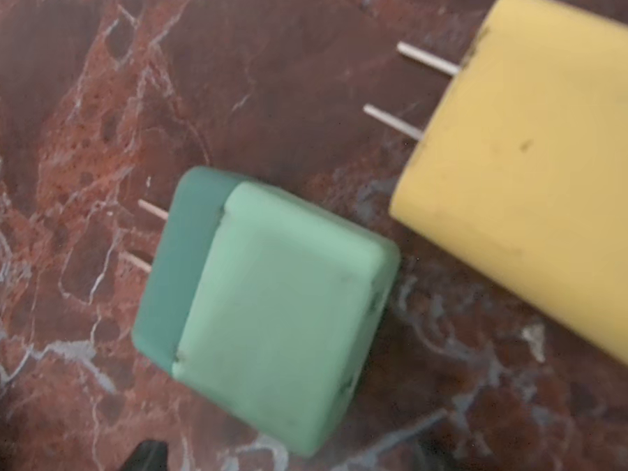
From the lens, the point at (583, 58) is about 0.07 meters away.
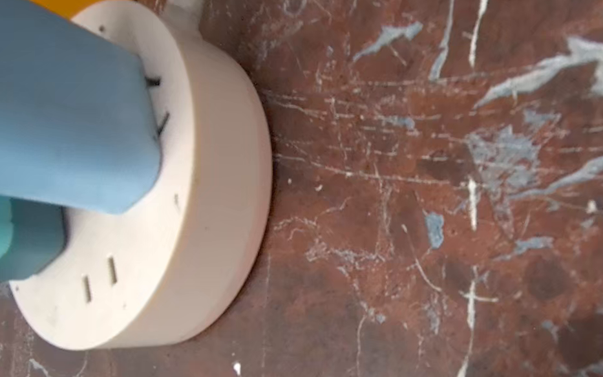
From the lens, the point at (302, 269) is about 0.13 meters away.
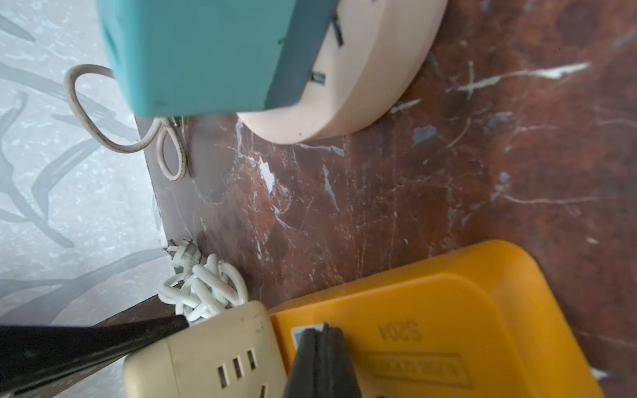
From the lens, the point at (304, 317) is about 0.11 meters away.
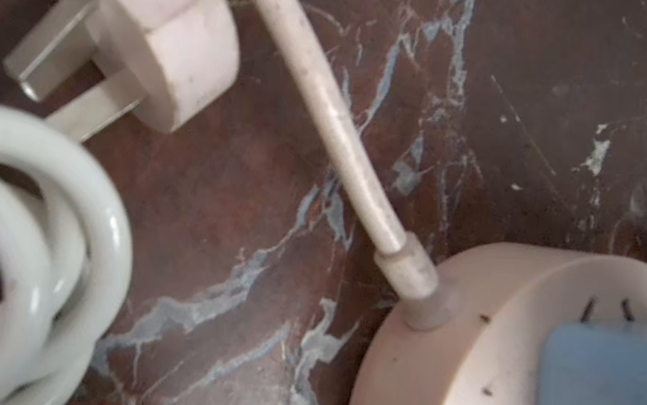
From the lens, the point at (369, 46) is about 0.14 meters away.
